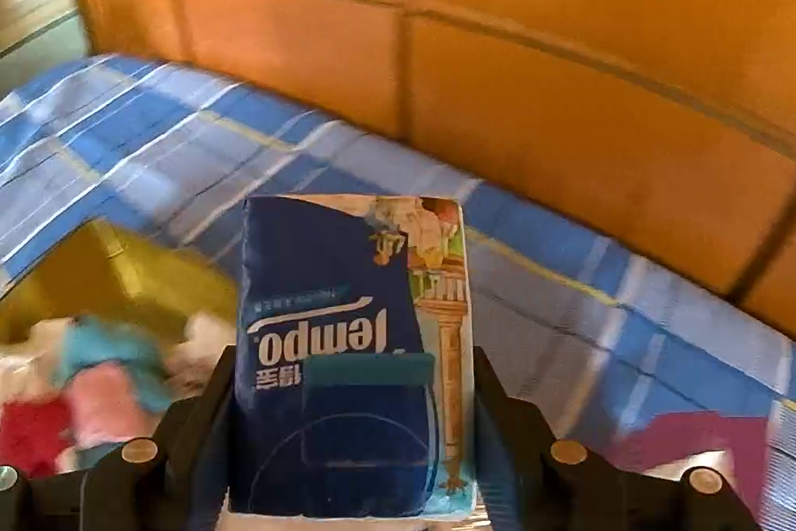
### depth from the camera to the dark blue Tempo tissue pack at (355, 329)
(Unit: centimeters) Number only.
9.6

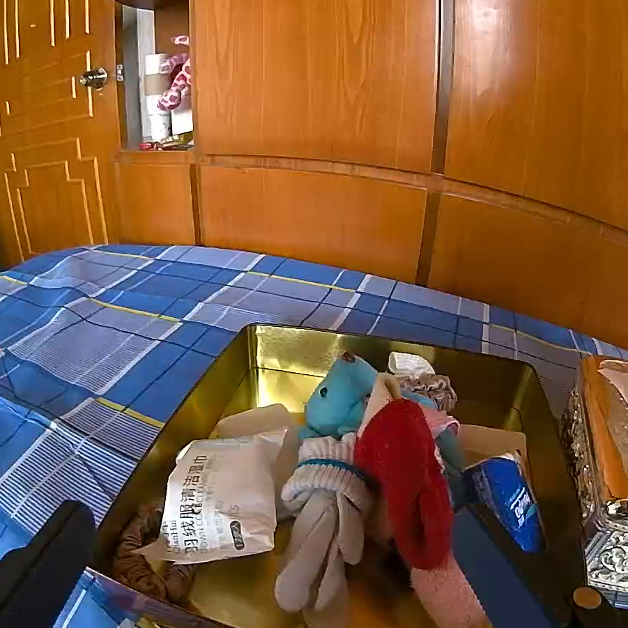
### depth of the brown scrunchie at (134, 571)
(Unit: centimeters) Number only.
22.4

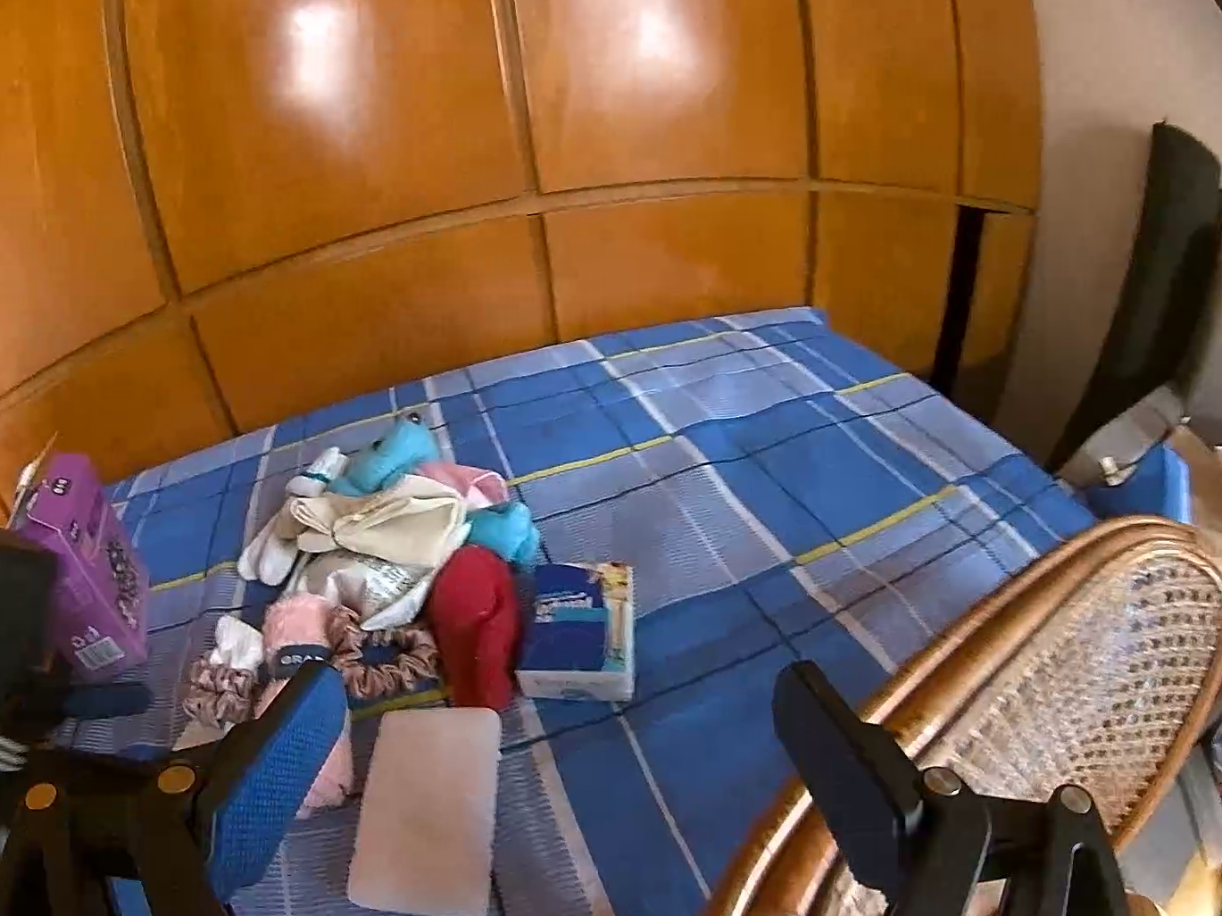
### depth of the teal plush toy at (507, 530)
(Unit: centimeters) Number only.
30.6

